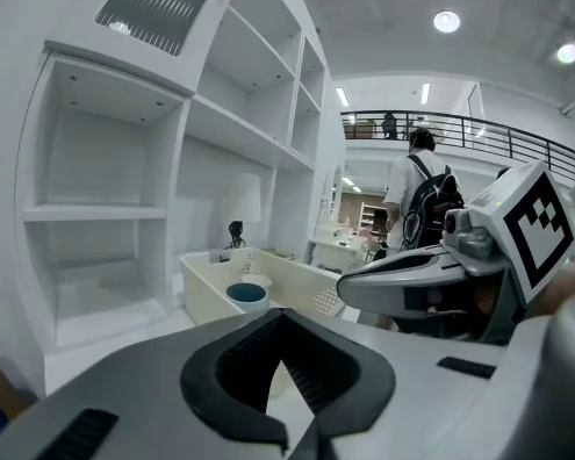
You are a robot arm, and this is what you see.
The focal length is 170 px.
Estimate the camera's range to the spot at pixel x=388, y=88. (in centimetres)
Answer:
I'd estimate 356.2 centimetres.
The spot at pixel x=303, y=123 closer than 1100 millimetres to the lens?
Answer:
yes
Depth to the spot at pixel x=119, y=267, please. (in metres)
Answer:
0.392 metres, roughly.
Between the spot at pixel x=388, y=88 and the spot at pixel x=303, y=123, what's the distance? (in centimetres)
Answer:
That's roughly 494.1 centimetres.
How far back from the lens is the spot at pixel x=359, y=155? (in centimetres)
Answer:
Depth: 405.0 centimetres.
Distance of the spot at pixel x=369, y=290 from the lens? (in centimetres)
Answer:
12.9 centimetres or so.
